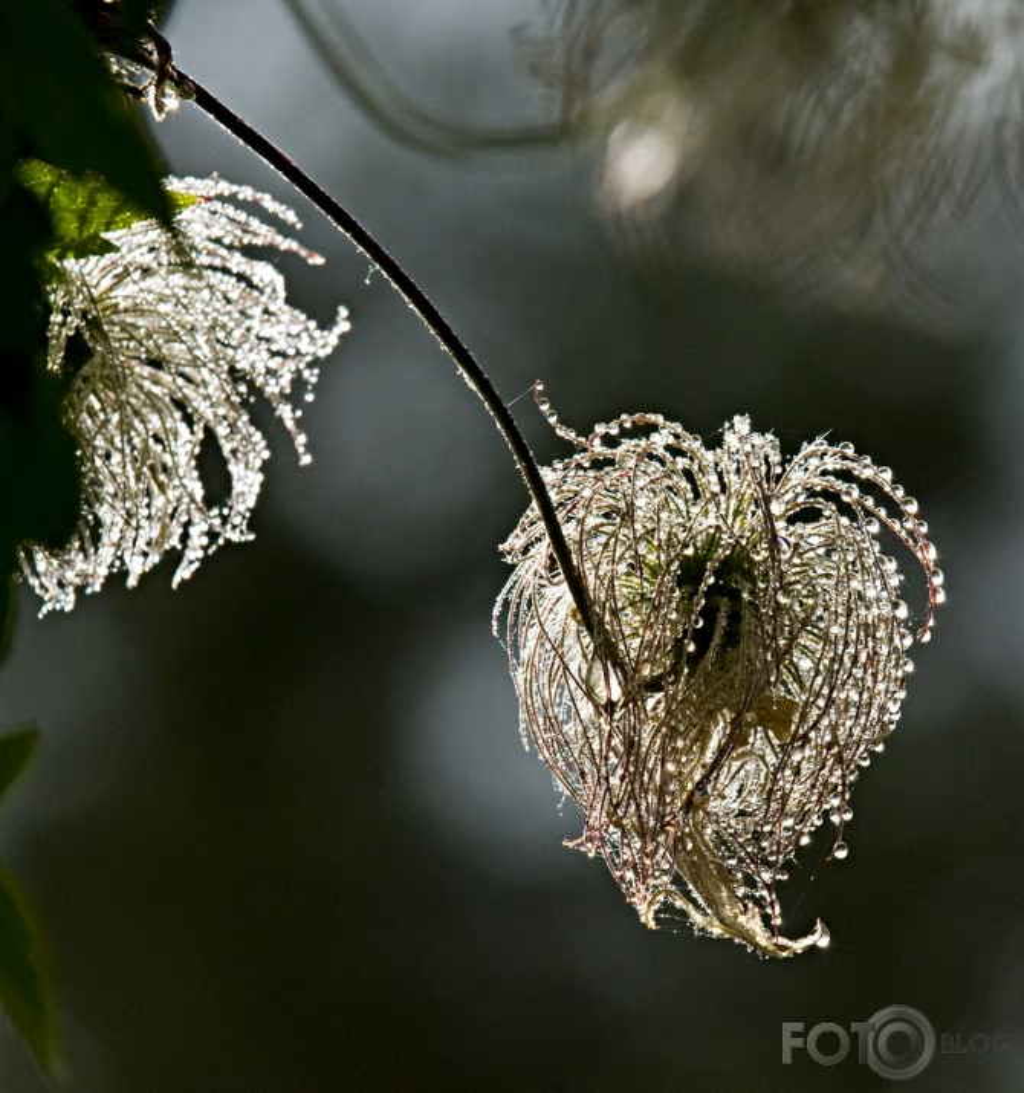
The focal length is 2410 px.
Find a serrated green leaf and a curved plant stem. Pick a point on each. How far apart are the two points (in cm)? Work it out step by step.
Serrated green leaf: pixel (84, 208), depth ≈ 24.4 cm
Curved plant stem: pixel (424, 315), depth ≈ 26.6 cm
Offset in the image plane ≈ 3.5 cm
Depth offset = 26.6 − 24.4 = 2.2 cm
Straight-line distance = √(offset in the image plane² + depth offset²) = √(3.5² + 2.2²) = 4.1 cm
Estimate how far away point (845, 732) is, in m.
0.336
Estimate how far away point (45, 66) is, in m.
0.197
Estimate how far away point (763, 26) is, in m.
0.350
